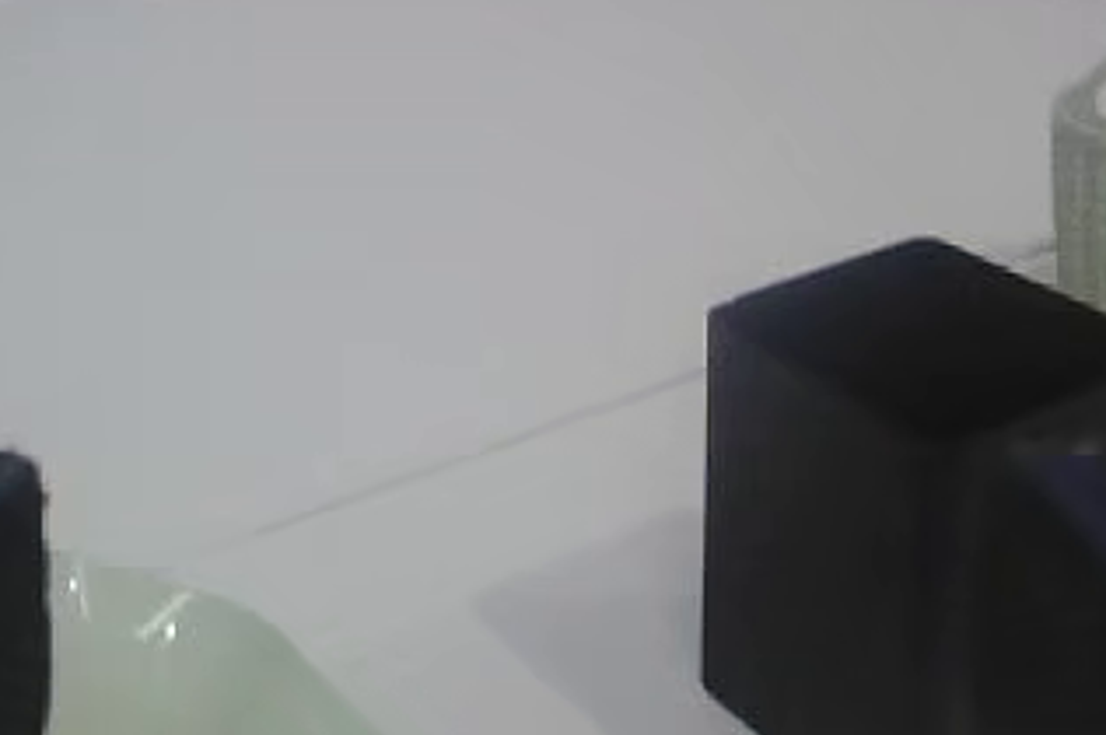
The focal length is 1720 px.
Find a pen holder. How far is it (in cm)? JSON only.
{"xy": [880, 383], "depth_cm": 36.8}
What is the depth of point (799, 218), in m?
0.684
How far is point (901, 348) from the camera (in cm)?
38.6
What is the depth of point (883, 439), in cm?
35.6
